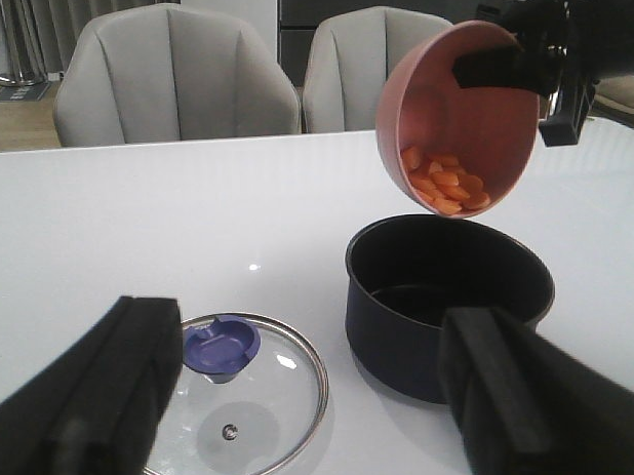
Question: Check which of the spot at pixel [411, 111] and the spot at pixel [126, 12] is farther from the camera.
Answer: the spot at pixel [126, 12]

Question: What's the z-distance of the spot at pixel [451, 45] from the camera? [m] A rough figure will do.
Answer: ~0.37m

Question: Give the depth of the spot at pixel [114, 177] relative to the camera. [m] A rough figure will do.
Answer: ~0.74m

Question: Any idea how far the spot at pixel [114, 177] is from the spot at pixel [190, 416]? [m] A rough figure will do.
Answer: ~0.45m

